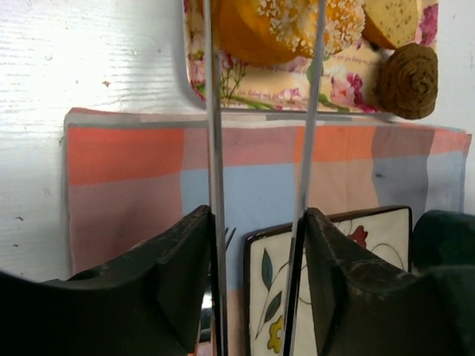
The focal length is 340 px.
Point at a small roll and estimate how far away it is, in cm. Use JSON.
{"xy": [408, 77], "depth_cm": 29.8}
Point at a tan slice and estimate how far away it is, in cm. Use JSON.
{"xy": [391, 0], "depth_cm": 31.8}
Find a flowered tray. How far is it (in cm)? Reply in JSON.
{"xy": [279, 86], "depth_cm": 29.2}
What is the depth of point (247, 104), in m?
0.268
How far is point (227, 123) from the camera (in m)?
0.262
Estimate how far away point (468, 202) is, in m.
0.486
